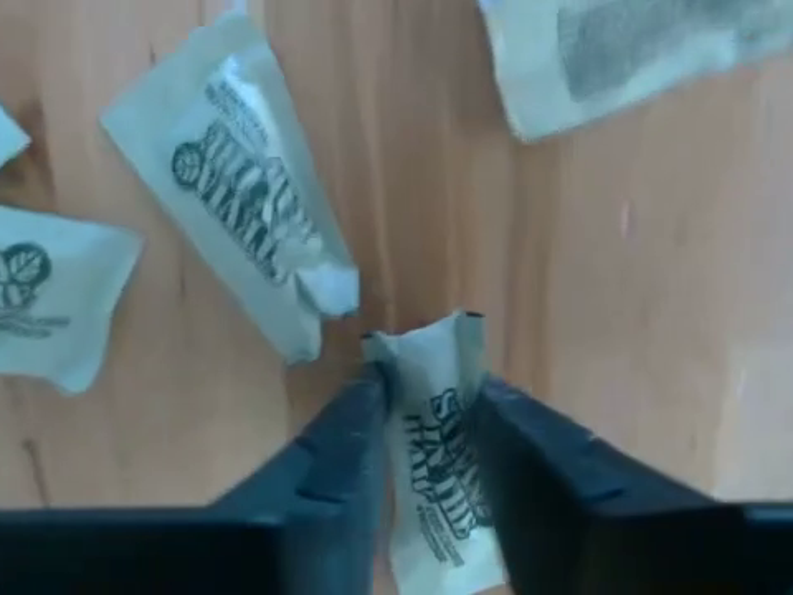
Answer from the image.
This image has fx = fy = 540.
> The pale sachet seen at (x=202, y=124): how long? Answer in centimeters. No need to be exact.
5
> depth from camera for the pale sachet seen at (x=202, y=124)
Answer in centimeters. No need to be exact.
9
